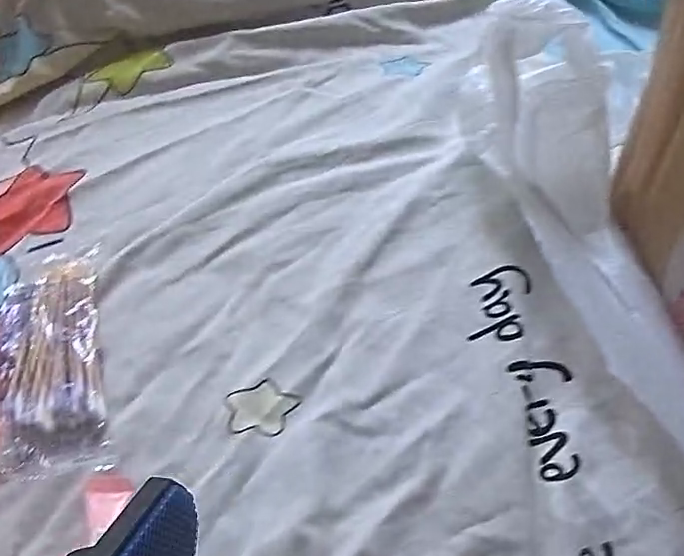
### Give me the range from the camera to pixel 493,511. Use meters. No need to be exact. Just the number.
0.24

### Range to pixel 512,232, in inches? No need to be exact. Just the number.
13

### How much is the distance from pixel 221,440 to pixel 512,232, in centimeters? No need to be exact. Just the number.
19

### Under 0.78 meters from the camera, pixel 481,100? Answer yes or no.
Yes.

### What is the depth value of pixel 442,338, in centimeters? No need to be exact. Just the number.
29

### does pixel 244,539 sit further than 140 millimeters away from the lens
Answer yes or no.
Yes.

